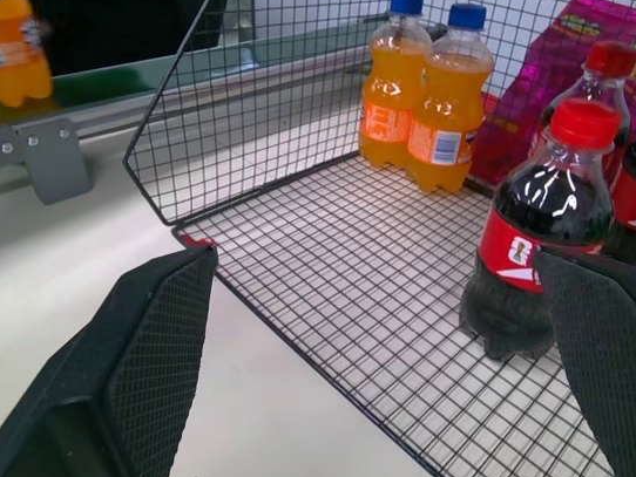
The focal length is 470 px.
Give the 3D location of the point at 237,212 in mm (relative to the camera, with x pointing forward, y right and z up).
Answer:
(418, -72, 23)

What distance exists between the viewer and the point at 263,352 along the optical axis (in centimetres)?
29.5

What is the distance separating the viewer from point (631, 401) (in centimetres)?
6.9

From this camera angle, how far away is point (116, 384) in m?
0.06

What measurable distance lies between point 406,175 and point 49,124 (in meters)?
0.32

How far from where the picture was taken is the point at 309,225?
407 millimetres

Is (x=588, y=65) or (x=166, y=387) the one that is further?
(x=588, y=65)

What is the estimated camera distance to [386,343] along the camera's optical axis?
304 millimetres

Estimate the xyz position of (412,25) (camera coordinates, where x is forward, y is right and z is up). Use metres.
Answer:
(0.418, 0.086, 0.195)

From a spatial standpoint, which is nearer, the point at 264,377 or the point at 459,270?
the point at 264,377

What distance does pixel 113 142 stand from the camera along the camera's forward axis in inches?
16.91

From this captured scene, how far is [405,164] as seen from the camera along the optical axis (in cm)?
46.9

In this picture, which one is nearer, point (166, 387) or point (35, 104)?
point (166, 387)

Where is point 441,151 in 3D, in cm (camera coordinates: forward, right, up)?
(41.6, 11.2, 7.9)

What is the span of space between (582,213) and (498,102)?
0.832 ft

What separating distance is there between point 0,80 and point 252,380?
0.32 m

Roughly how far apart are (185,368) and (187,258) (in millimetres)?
21

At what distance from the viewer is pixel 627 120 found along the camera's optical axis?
310 millimetres

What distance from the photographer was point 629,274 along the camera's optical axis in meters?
0.07

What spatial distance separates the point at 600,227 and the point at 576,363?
0.18 meters

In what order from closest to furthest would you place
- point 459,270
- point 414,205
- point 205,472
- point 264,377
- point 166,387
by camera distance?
point 166,387, point 205,472, point 264,377, point 459,270, point 414,205

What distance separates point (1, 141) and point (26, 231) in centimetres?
7.8

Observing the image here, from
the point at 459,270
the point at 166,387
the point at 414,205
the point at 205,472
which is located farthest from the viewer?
the point at 414,205
